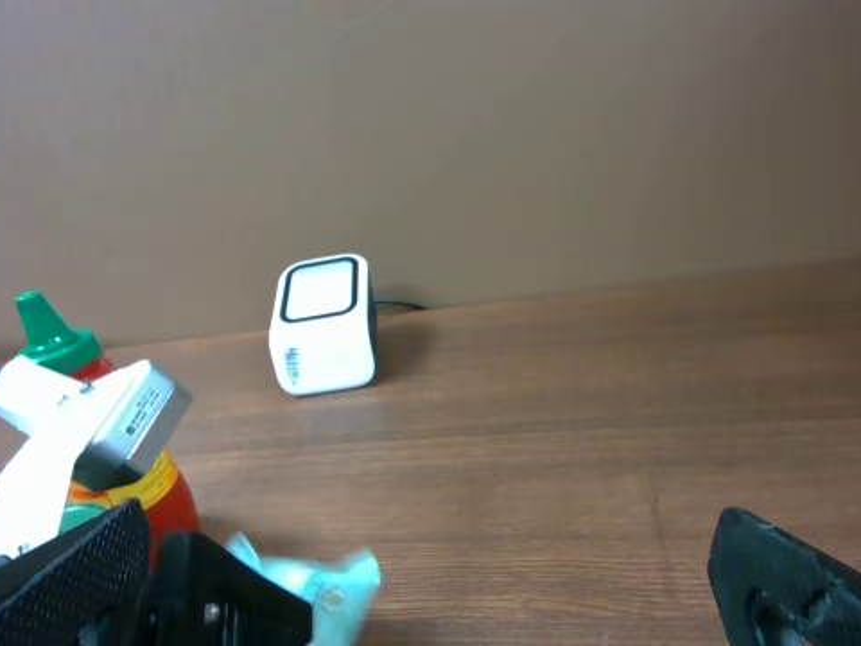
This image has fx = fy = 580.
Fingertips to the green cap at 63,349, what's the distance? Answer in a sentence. The Euclidean distance from the gripper fingertips to the green cap at 63,349 is 284 mm.
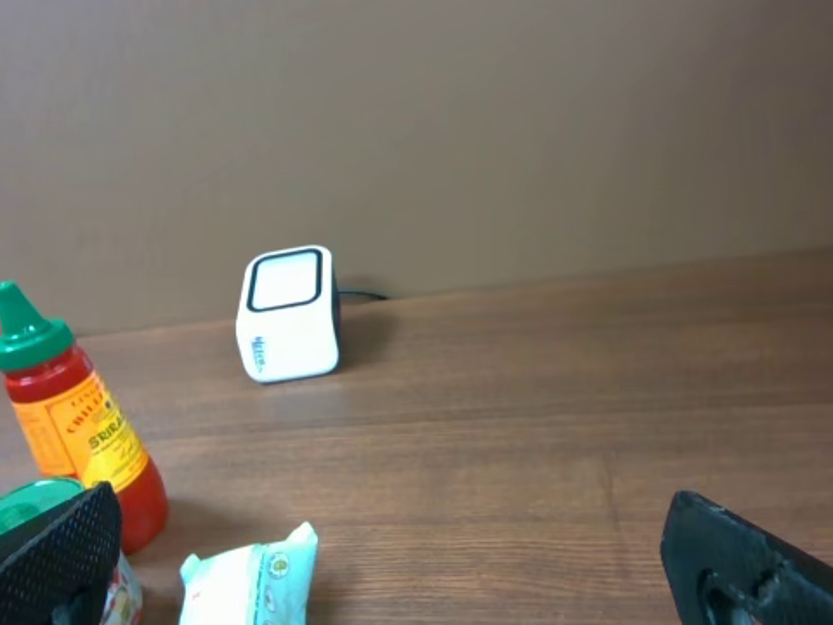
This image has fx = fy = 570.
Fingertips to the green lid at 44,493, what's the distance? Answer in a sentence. The Euclidean distance from the gripper fingertips to the green lid at 44,493 is 275 mm.
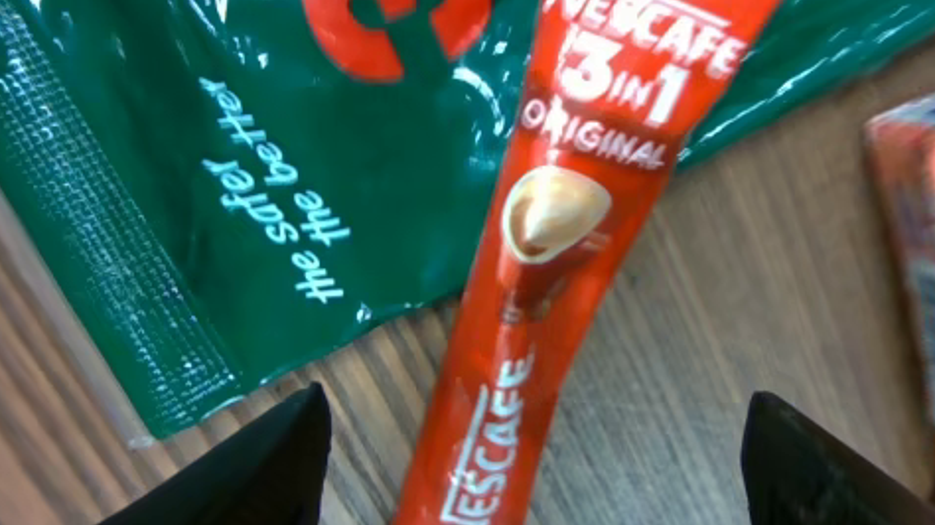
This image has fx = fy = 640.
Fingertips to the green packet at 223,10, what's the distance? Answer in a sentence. The Euclidean distance from the gripper fingertips to the green packet at 223,10 is 79 mm.
